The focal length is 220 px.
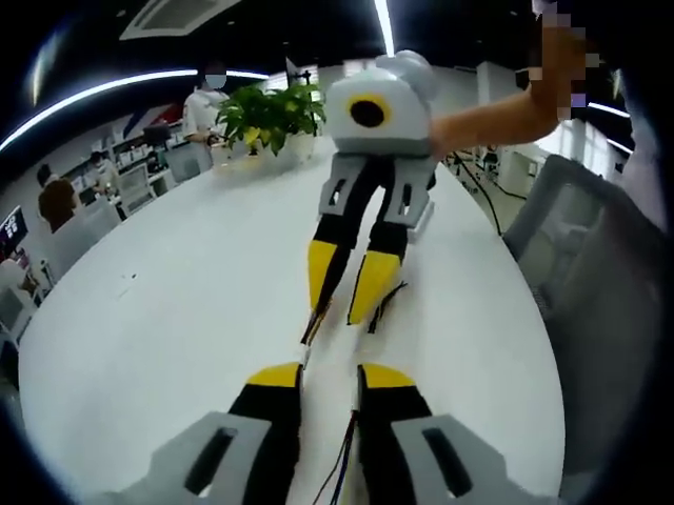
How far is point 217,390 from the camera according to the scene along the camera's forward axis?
138 millimetres

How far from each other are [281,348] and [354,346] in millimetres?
61

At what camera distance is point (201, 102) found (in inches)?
40.72

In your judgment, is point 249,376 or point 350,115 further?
point 249,376

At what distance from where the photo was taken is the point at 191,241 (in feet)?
1.138

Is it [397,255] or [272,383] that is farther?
[397,255]

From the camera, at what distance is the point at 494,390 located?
4.49 inches

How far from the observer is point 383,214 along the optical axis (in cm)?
14.5

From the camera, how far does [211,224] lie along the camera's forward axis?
0.393 metres

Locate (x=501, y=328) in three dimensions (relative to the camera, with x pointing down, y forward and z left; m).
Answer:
(0.067, 0.158, -0.162)

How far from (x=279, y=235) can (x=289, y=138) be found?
1.459 ft

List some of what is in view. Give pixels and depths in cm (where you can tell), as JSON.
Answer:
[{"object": "potted plant", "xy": [272, 112], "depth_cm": 54.0}, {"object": "small pale connector", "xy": [304, 352], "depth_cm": 16.1}, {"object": "thin cable", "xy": [314, 321]}]

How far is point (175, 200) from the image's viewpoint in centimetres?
62.4

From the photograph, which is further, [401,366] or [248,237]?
[248,237]

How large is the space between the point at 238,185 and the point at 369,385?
666mm

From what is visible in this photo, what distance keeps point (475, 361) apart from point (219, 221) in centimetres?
46.5

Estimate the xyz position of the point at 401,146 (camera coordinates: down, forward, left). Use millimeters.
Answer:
(-82, 141, -50)

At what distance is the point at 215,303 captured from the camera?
8.62 inches
